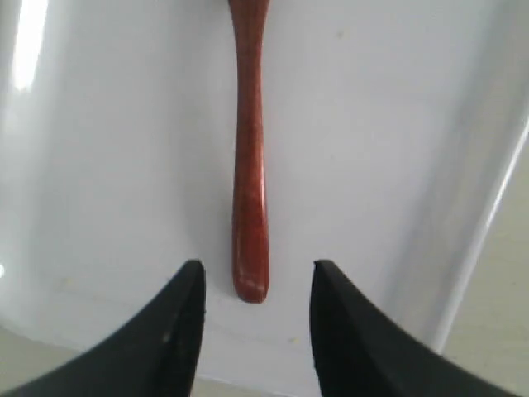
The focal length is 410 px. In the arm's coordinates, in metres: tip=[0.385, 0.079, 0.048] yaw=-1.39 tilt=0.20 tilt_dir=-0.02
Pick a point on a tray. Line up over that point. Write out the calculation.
Tray: at (125, 165)
Where the gripper would land: (254, 239)
Offset right in the picture ≈ -0.053 m
Offset up in the picture ≈ 0.029 m
Picture right, in the arm's axes = (cos(yaw), sin(yaw)) = (cos(-1.39), sin(-1.39)) = (0.180, -0.984)
Picture up, in the arm's axes = (-sin(yaw), cos(yaw)) = (0.984, 0.180)
Move = offset right * picture right + offset up * picture up = -0.053 * (0.180, -0.984) + 0.029 * (0.984, 0.180) = (0.019, 0.057) m
New position = tip + move = (0.385, 0.079) + (0.019, 0.057) = (0.404, 0.136) m
Length of the move = sqrt(0.019^2 + 0.057^2) = 0.060 m
Already lined up (within 0.02 m)? 0.060 >= 0.02, so no
